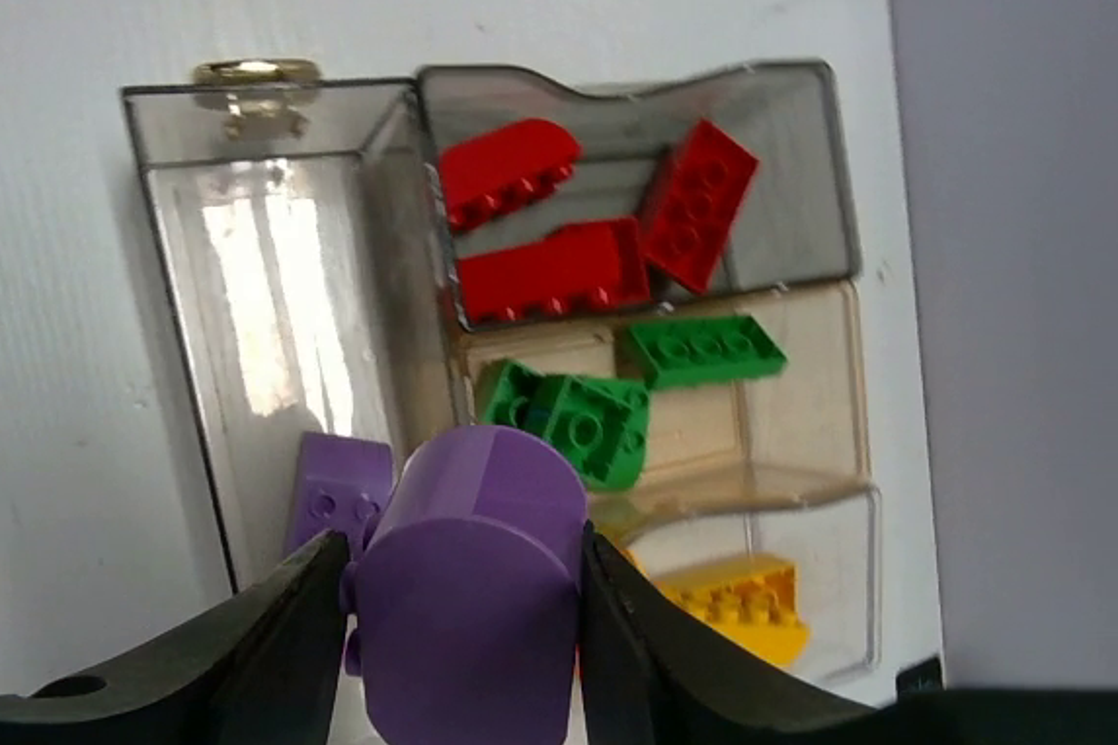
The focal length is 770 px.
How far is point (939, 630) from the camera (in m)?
0.415
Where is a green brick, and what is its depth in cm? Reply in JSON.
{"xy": [508, 383], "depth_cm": 28.7}
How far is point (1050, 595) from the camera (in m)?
0.356
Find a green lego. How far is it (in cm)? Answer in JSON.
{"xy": [681, 353], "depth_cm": 31.3}
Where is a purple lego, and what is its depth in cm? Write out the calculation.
Position in the image: (465, 578)
Endpoints: (354, 592), (578, 609)
Apparent size = sqrt((578 - 354)^2 + (609 - 592)^2) = 225 px
Actual size: about 3.8 cm
Distance = focal length * actual size / apparent size = 770 * 3.8 / 225 = 13.0 cm
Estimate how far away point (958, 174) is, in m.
0.351
